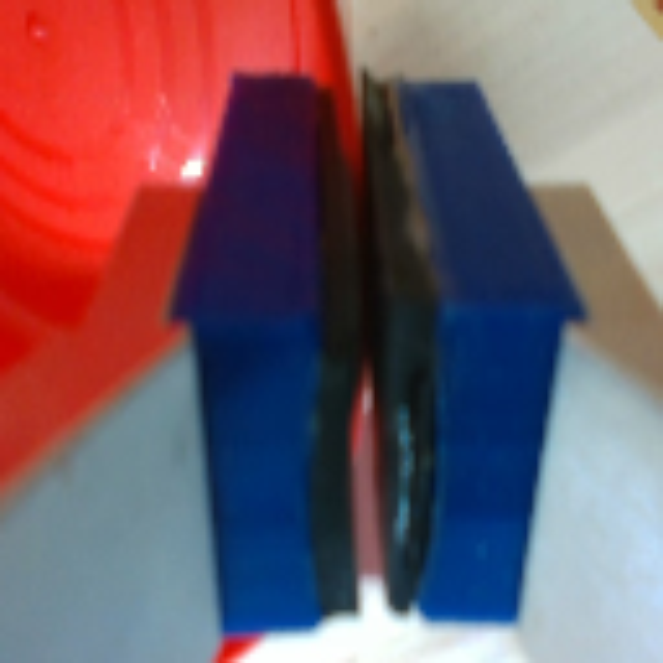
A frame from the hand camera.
Tell me the distance from the viewpoint to the point at <484, 54>. No need to be exact.
about 236 mm
distance camera the point at <411, 38>
No need to be exact.
about 231 mm
Give me the range from the camera to the point at <494, 101>. No need to be exact.
about 245 mm
The point at <561, 80> — depth? No need to be exact.
about 242 mm
please estimate depth for the point at <618, 163>
No need to be exact.
about 260 mm
